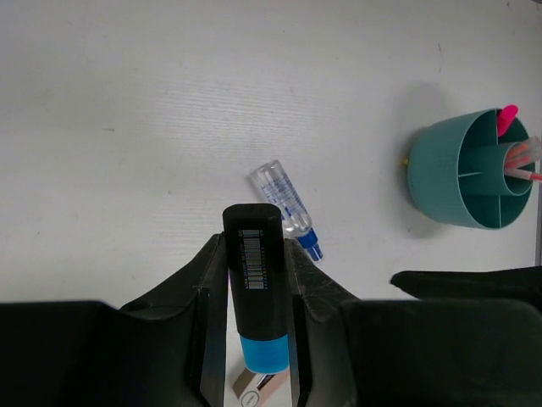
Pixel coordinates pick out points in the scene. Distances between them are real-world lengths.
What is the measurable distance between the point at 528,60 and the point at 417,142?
0.315 metres

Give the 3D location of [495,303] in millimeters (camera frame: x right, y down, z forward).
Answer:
(23, 10, 34)

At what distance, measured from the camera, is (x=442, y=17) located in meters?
0.480

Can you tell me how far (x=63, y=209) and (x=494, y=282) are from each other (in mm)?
339

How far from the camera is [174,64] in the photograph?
1.106ft

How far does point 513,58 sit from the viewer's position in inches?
21.56

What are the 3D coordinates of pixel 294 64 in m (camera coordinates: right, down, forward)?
(0.025, -0.169, 0.390)

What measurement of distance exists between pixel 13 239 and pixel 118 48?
7.88 inches

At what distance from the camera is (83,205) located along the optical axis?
31.2 centimetres

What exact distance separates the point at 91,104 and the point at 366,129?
320 mm

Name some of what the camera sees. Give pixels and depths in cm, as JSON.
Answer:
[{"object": "table", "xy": [195, 186], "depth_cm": 35.2}, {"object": "teal divided bowl", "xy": [472, 170], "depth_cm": 40.9}]

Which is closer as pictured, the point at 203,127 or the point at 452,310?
the point at 452,310

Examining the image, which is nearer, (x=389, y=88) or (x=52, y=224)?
(x=52, y=224)

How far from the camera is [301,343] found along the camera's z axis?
69mm

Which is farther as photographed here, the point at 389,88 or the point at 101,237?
the point at 389,88

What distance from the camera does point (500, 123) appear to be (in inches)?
15.77

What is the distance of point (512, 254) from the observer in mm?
575

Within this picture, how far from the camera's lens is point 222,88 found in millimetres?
358
